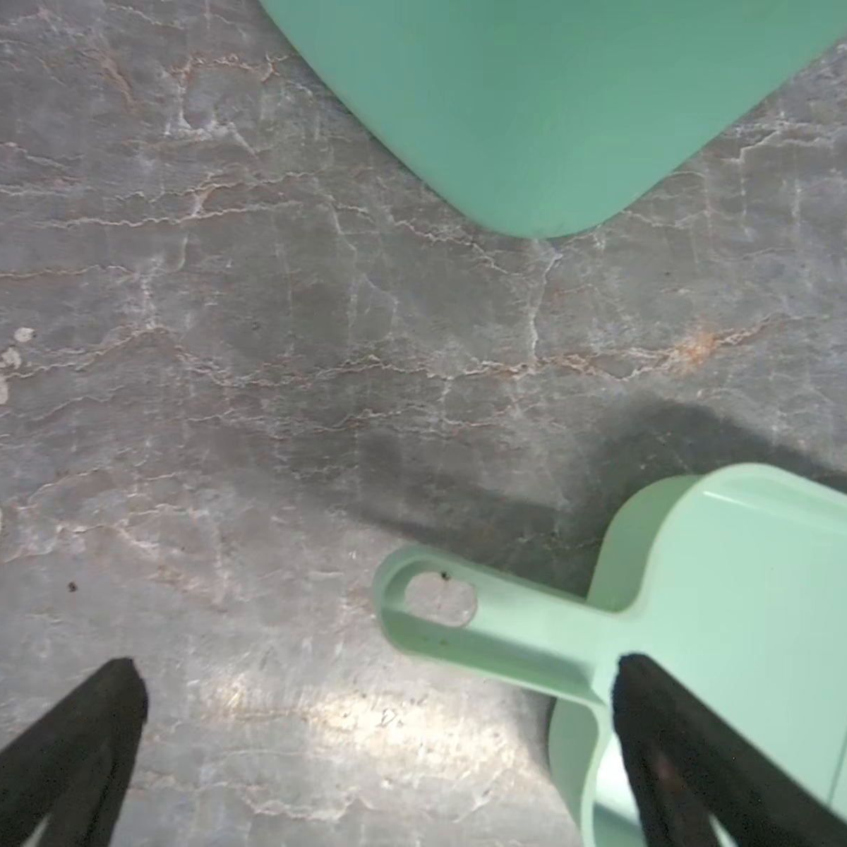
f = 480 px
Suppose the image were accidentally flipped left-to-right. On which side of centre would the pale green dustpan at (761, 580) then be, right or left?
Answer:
left
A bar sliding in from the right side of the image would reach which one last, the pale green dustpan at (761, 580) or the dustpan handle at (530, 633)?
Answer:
the dustpan handle
